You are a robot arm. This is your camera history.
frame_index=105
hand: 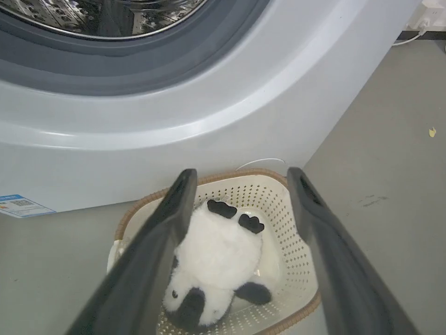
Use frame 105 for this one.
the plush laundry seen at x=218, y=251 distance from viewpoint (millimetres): 369
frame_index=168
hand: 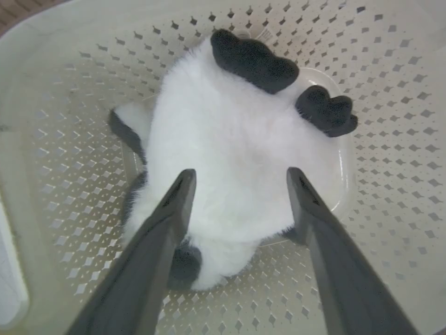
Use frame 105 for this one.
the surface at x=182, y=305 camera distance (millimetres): 364
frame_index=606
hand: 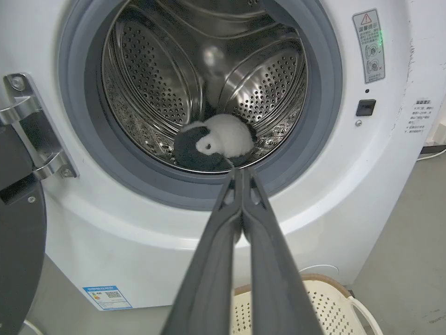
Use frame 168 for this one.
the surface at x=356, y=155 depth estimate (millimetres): 238
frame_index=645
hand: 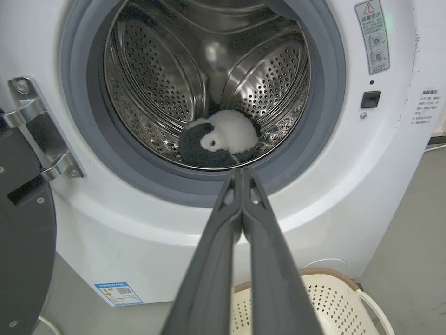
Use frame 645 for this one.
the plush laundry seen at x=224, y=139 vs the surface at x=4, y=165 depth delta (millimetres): 286
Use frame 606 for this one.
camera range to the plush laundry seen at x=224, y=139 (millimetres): 551
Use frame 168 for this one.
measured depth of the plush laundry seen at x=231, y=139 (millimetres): 140
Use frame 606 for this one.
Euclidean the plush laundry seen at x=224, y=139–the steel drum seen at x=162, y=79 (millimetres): 262
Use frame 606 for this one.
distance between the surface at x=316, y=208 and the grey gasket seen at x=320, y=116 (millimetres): 166
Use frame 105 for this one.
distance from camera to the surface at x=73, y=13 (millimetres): 332
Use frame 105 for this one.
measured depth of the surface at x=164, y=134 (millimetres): 327
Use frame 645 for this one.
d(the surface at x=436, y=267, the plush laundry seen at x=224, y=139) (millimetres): 653
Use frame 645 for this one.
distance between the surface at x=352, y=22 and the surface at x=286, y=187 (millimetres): 240
